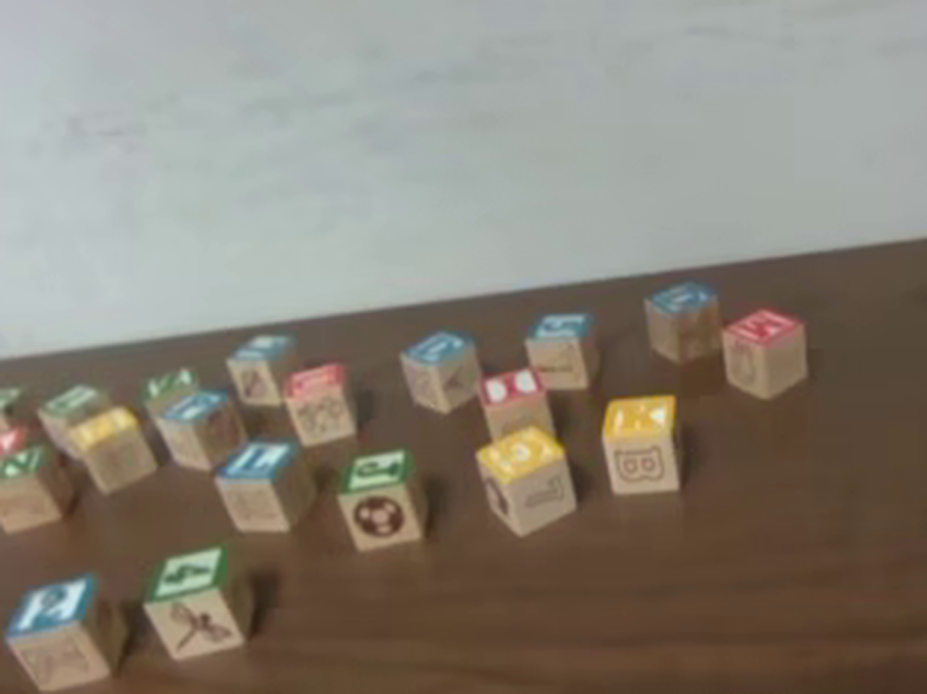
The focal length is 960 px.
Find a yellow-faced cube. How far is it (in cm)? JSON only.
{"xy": [642, 417], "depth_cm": 41.5}
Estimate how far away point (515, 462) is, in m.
0.403
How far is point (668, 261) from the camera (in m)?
0.615
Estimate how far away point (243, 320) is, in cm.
66.1
